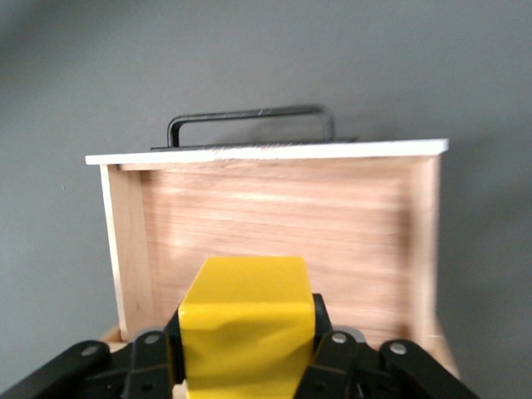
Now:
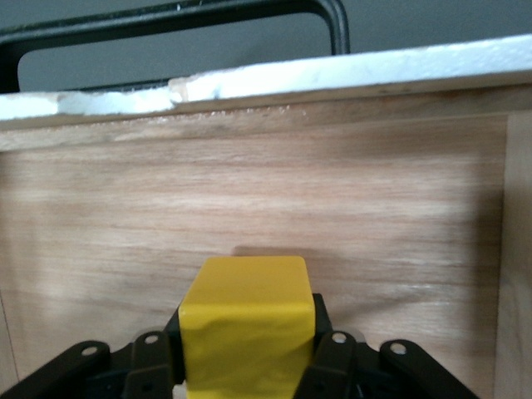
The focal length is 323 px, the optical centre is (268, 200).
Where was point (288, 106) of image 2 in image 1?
[306, 159]
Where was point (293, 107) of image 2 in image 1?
[308, 160]
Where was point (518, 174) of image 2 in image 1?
[416, 189]
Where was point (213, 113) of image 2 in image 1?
[272, 158]
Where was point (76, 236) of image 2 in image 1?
[192, 213]
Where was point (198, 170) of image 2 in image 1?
[260, 181]
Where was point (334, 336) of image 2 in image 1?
on the gripper
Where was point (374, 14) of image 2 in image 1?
[364, 87]
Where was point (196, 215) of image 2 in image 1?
[258, 204]
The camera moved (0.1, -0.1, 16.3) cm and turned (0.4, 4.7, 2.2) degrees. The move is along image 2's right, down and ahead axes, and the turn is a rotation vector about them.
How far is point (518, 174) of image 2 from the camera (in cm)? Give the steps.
Match in image 1: (416, 189)
Lens distortion: small
With the camera's turn undone = (416, 189) rotated by (-0.4, -4.7, -2.2) degrees = (385, 187)
Disparity in x = 385 - 518 = -133 px
Pixels from centre = 385 - 268 = 117 px
Depth = (focal length · move right - pixels from centre · move ahead) / disparity = (323 · 0.1 - 117 · 16.3) / (-133) = (32.3 - 1907.1) / (-133) = -1874.8 / (-133) = 14.1 cm
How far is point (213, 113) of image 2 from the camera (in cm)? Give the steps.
Match in image 1: (272, 158)
Lens distortion: small
With the camera's turn undone = (272, 158) rotated by (-0.4, -4.7, -2.2) degrees = (244, 161)
Disparity in y = 161 - 113 = 48 px
Pixels from centre = 161 - 200 = -39 px
Depth = (focal length · move down - pixels from centre · move ahead) / disparity = (323 · (-0.1) - (-39) · 16.3) / 48 = (-32.3 - (-635.7)) / 48 = 603.4 / 48 = 12.6 cm
